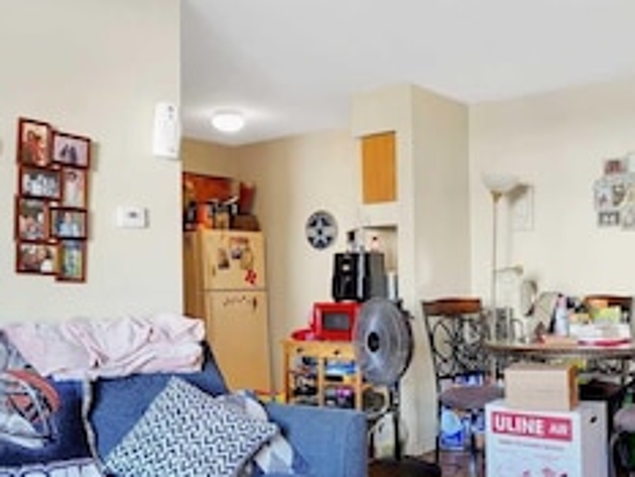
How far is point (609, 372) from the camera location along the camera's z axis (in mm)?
4555

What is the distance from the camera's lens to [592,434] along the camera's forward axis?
139 inches

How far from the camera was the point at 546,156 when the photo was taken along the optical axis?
16.8 ft

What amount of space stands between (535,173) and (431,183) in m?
0.72

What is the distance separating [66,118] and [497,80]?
287 centimetres

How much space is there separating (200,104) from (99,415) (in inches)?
129

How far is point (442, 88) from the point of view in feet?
16.7

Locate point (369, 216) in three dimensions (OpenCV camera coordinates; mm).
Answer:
(357, -124, 5094)

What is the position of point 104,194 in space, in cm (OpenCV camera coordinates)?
(-85, -16, 314)

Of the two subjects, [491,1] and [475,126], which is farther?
[475,126]

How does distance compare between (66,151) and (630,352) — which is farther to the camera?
(630,352)

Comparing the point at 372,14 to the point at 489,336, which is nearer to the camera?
the point at 372,14

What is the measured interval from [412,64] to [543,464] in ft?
7.86

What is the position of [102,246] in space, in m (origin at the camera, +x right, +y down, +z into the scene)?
(-0.85, 0.05, 3.11)

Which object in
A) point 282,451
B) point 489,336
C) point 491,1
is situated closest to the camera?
point 282,451

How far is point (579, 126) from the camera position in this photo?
502 cm

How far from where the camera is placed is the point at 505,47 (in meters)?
4.26

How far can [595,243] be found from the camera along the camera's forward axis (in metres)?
4.87

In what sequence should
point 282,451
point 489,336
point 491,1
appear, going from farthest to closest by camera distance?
point 489,336
point 491,1
point 282,451

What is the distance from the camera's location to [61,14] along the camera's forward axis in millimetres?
3052

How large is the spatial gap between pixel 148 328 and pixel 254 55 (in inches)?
79.5

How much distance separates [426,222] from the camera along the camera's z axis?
16.3 feet

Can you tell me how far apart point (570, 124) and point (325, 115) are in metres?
1.80
